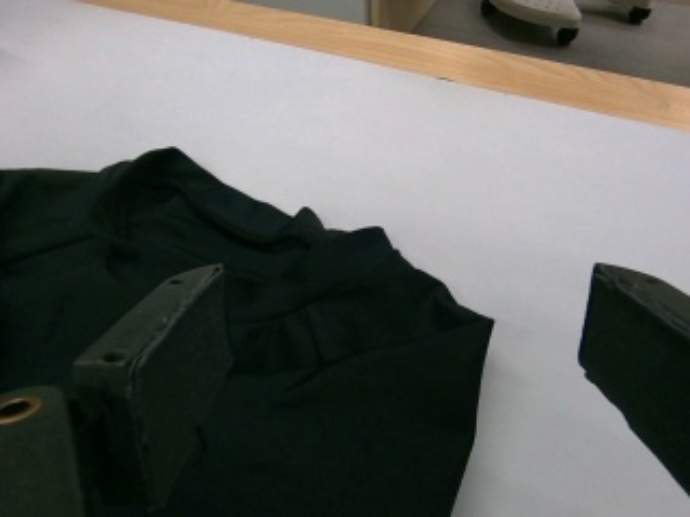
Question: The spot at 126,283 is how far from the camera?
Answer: Roughly 19.8cm.

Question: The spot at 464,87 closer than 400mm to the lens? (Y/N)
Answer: Y.

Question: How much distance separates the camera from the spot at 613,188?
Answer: Roughly 24.0cm.

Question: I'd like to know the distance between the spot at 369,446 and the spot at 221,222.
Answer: Roughly 12.7cm.

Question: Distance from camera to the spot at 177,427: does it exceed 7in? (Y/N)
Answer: N.

